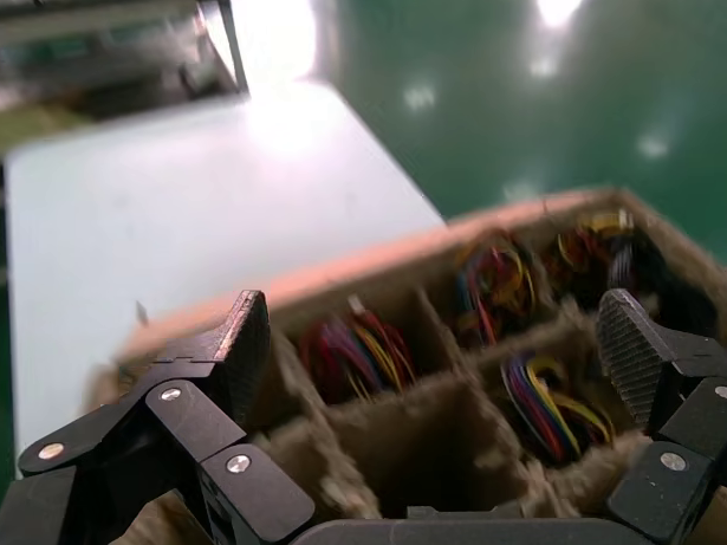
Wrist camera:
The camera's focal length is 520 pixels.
(1) Measure the point at 194,53 to the point at 63,220, straight line. Answer in inches.
Solution: 43.5 inches
(2) The point at 63,220 is how far from the camera? Answer in inches.
Solution: 30.2 inches
(3) What's the z-distance of the point at 607,268 from the camera? Answer in inches.
Solution: 15.0 inches
(4) Checking: how far is the point at 211,225 from my camera right now? Answer in inches.
Solution: 29.7 inches
(5) Figure out the depth difference between the point at 98,159 and the closer point at 533,511
Answer in inches.
Solution: 23.6 inches
(6) Which is further off, the point at 486,488 or the point at 194,53?
Solution: the point at 194,53
(7) How far is the point at 486,488 located from the point at 533,511? Answer in inches.
Solution: 2.6 inches
